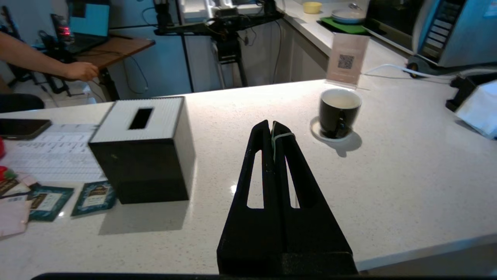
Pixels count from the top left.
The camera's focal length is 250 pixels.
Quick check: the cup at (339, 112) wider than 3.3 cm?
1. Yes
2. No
1
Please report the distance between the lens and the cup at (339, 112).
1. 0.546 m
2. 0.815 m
1
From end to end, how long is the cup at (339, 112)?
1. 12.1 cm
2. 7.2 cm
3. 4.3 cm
1
